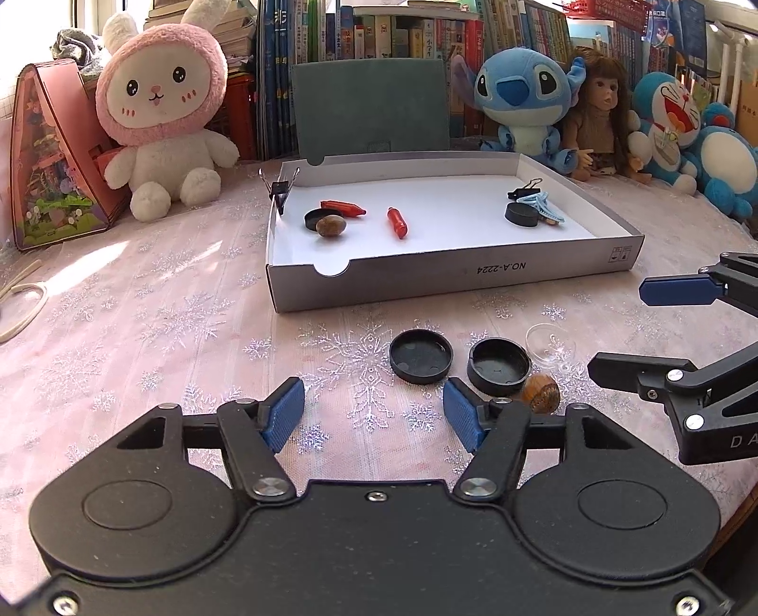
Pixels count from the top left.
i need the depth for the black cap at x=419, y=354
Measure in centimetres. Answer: 18.8cm
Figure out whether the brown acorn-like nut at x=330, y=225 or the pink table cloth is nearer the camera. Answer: the pink table cloth
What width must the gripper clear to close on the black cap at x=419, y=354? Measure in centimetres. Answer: 3.4cm
